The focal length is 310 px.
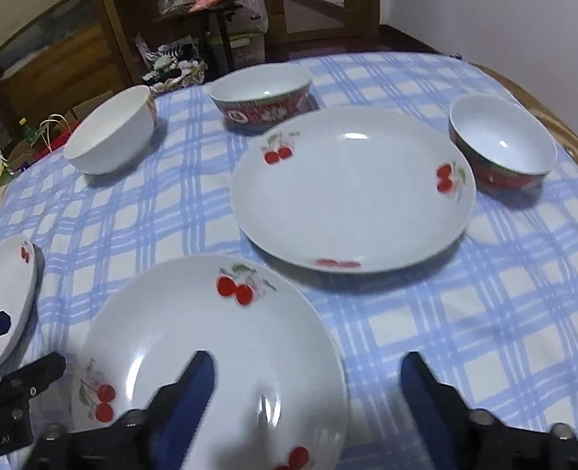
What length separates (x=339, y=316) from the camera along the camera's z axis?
193mm

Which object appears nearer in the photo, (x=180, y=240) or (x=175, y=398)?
(x=175, y=398)

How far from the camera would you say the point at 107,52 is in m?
0.999

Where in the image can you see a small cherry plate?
[0, 303]

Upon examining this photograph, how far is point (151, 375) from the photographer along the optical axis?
0.599ft

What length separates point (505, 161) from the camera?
0.246m

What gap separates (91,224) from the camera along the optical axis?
0.949 ft

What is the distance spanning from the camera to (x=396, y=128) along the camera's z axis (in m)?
0.263

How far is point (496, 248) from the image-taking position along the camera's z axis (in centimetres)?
19.6

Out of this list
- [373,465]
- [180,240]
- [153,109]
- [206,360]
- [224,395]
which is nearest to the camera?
[206,360]

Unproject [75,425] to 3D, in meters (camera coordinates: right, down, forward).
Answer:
(-0.150, 0.120, 0.139)

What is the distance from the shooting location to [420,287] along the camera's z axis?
18.9 centimetres

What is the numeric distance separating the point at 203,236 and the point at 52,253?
0.192 m

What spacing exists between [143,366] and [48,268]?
17.7 cm

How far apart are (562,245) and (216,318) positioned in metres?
0.296

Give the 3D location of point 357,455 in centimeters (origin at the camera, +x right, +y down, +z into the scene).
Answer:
(3.9, 12.6, 14.0)

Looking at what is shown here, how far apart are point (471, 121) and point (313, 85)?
0.211m

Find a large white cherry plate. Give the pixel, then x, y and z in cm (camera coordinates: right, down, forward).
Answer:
[243, 360], at (-3.0, 7.9, 18.3)

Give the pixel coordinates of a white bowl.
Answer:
[111, 130]

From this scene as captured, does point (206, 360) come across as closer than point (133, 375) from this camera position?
Yes
